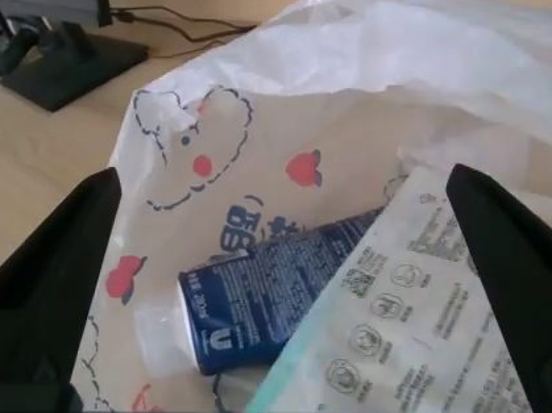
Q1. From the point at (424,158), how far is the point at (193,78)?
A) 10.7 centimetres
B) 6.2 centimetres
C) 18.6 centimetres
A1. C) 18.6 centimetres

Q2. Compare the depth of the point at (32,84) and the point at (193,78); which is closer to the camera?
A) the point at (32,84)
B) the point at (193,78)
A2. B) the point at (193,78)

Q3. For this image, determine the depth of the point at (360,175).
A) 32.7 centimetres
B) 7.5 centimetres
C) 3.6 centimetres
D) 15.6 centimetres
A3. A) 32.7 centimetres

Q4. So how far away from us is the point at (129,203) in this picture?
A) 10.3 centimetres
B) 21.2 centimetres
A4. B) 21.2 centimetres

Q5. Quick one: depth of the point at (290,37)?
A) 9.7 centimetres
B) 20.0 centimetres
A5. B) 20.0 centimetres

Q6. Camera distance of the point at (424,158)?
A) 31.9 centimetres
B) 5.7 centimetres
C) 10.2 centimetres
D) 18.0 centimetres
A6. A) 31.9 centimetres

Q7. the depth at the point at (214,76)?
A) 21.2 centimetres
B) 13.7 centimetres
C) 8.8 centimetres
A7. A) 21.2 centimetres

